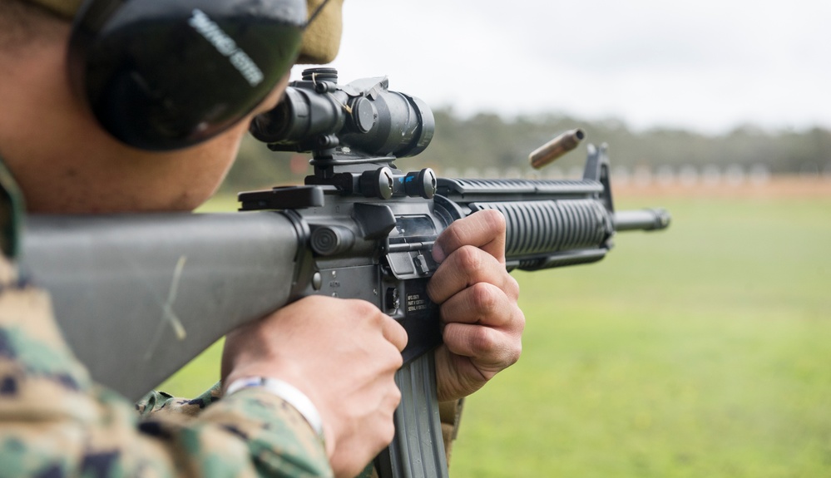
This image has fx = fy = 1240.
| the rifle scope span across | 4 centimeters |
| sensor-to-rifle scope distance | 67 centimeters |
